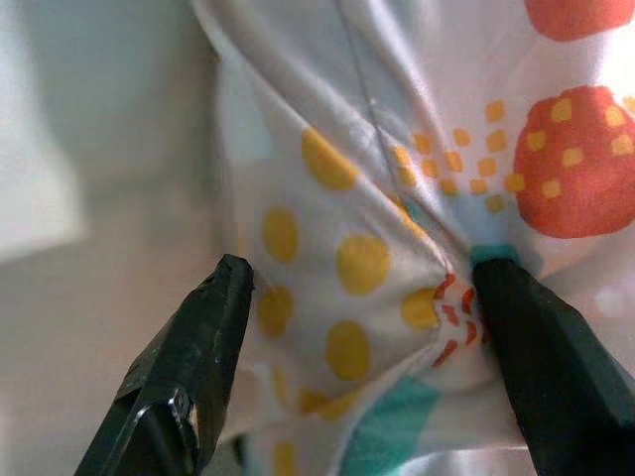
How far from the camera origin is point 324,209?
0.095 meters

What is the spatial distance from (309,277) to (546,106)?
0.064m

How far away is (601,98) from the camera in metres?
0.082

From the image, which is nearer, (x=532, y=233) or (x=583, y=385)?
(x=583, y=385)

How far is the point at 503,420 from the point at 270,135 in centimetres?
8.5

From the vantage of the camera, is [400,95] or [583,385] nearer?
[583,385]

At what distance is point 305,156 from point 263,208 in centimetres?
1.8

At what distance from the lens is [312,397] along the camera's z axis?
3.87 inches

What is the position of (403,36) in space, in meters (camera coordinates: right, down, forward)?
(0.017, -0.043, 0.086)

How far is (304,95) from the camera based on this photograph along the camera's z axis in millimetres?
96

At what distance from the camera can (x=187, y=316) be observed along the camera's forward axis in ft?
0.263

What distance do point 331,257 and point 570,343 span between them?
50 mm

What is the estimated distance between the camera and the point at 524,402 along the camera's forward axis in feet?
0.272

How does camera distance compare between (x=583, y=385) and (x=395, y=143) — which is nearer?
(x=583, y=385)

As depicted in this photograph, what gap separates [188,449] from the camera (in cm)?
6.8

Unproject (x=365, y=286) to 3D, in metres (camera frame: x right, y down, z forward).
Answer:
(0.010, 0.011, 0.093)

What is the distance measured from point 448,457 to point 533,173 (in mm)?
65

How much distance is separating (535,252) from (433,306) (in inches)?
1.09

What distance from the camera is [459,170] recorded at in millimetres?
93

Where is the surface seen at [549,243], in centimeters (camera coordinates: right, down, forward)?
(5.2, 0.1, 9.2)

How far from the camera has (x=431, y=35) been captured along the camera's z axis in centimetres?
8.6
